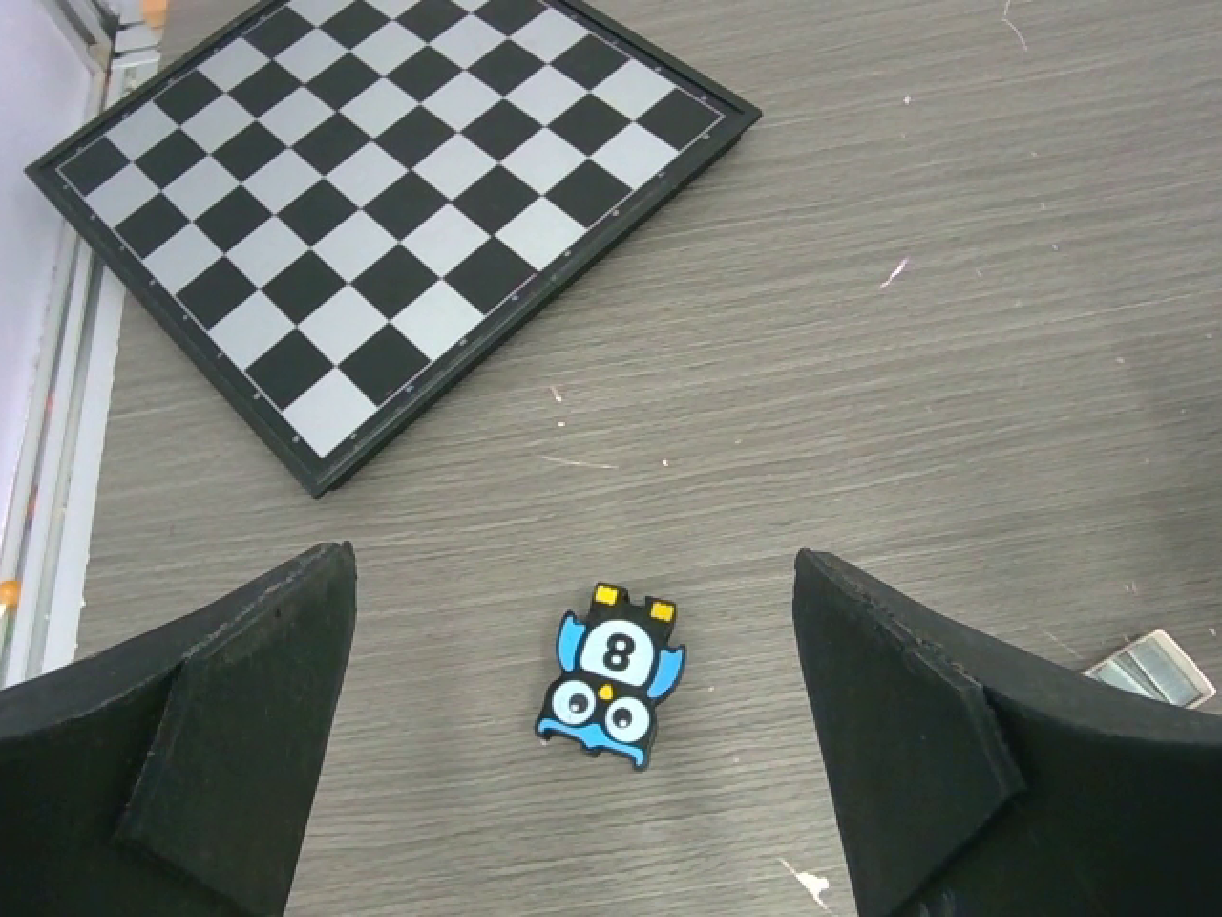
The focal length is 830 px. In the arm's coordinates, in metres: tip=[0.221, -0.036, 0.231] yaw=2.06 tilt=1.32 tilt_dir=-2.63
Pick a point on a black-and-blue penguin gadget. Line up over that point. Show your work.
Black-and-blue penguin gadget: pixel (623, 663)
Where the gripper would land: (629, 726)
Offset right in the image ≈ -0.002 m
Offset up in the image ≈ 0.025 m
Image right, in the arm's axes = (cos(yaw), sin(yaw)) = (cos(2.06), sin(2.06)) = (-0.470, 0.883)
Image up, in the arm's axes = (-sin(yaw), cos(yaw)) = (-0.883, -0.470)
Move = offset right * image right + offset up * image up = -0.002 * (-0.470, 0.883) + 0.025 * (-0.883, -0.470) = (-0.021, -0.014) m
New position = tip + move = (0.221, -0.036) + (-0.021, -0.014) = (0.200, -0.050) m
Length of the move = sqrt((-0.021)^2 + (-0.014)^2) = 0.025 m
Already lined up (within 0.02 m)? 0.025 >= 0.02, so no
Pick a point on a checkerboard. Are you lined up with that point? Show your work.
Checkerboard: pixel (363, 180)
Where the gripper would land: (629, 726)
Offset right in the image ≈ -0.141 m
Offset up in the image ≈ 0.295 m
Image right, in the arm's axes = (cos(yaw), sin(yaw)) = (cos(2.06), sin(2.06)) = (-0.470, 0.883)
Image up, in the arm's axes = (-sin(yaw), cos(yaw)) = (-0.883, -0.470)
Move = offset right * image right + offset up * image up = -0.141 * (-0.470, 0.883) + 0.295 * (-0.883, -0.470) = (-0.194, -0.263) m
New position = tip + move = (0.221, -0.036) + (-0.194, -0.263) = (0.027, -0.299) m
Length of the move = sqrt((-0.194)^2 + (-0.263)^2) = 0.327 m
Lined up (within 0.02 m)? 0.327 >= 0.02, so no
